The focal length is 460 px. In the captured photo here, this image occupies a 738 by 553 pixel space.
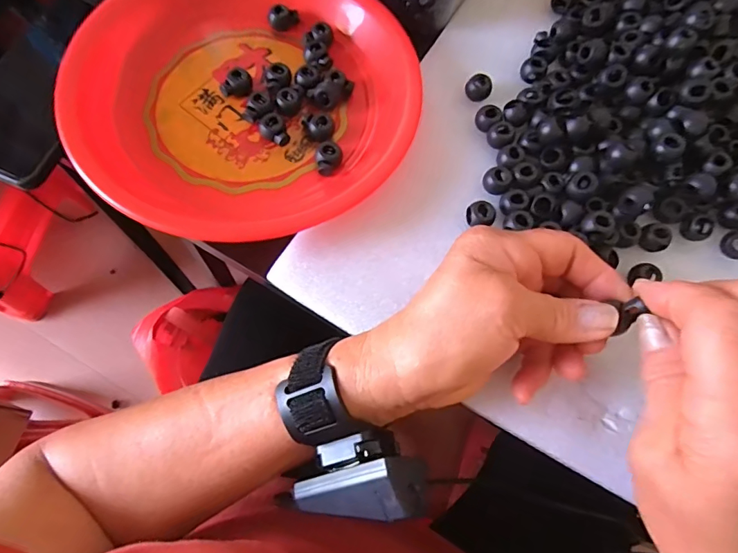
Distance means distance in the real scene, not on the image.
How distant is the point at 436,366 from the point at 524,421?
0.086m

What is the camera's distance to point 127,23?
320 mm

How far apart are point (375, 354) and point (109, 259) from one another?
0.988 metres

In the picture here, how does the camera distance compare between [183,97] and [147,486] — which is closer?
[147,486]

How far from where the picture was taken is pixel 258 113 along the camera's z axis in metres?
0.310

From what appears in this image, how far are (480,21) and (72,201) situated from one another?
0.914 metres

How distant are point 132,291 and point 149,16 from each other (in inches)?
34.01

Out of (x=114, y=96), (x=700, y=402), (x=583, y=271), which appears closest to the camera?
(x=700, y=402)

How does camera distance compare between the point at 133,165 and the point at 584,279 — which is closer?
the point at 584,279

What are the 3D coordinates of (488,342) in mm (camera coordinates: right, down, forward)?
(53, 30, 213)

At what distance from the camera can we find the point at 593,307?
23.1 cm

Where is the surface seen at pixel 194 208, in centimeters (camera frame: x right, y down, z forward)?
(-11.0, -4.2, 28.3)

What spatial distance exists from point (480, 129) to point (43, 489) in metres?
0.346

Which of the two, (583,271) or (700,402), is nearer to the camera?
(700,402)

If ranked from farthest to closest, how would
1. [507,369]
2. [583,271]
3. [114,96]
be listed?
[114,96], [507,369], [583,271]

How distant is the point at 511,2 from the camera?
382 millimetres

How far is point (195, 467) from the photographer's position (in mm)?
246

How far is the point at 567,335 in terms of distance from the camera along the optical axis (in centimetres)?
22.9

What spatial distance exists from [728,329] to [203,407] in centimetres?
24.3

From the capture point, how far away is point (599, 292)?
0.242 m

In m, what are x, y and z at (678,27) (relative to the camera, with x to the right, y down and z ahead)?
(0.199, -0.161, 0.324)

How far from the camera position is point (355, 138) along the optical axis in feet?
1.056

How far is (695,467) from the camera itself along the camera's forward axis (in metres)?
0.175
